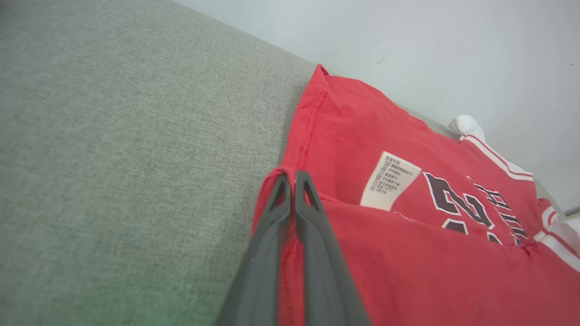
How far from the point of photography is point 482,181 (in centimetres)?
28.0

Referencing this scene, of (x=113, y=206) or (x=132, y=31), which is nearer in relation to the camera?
(x=113, y=206)

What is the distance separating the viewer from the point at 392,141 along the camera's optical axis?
0.222 meters

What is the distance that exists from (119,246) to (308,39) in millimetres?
451

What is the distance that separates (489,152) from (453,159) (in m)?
0.115

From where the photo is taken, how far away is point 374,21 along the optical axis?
1.283 feet

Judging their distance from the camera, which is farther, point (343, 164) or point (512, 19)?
point (512, 19)

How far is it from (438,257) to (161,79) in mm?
223

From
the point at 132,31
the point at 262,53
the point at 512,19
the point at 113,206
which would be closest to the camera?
the point at 113,206

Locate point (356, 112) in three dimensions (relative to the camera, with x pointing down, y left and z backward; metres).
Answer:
(-0.057, -0.062, -0.205)

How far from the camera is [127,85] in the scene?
0.433ft

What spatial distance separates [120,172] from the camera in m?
0.103

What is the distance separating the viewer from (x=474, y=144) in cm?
32.4

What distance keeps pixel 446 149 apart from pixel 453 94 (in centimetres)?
31.0

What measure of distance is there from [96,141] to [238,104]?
0.294 ft

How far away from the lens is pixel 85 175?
9.6 cm

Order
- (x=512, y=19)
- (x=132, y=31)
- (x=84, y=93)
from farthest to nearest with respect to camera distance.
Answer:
(x=512, y=19), (x=132, y=31), (x=84, y=93)

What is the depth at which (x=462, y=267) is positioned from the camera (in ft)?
0.477

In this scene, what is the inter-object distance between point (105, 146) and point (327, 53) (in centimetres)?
43.5

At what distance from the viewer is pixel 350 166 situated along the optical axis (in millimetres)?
172

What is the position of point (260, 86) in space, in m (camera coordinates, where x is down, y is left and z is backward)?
(-0.076, 0.026, -0.190)

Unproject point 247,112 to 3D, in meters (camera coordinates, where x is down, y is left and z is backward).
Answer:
(-0.045, 0.033, -0.162)
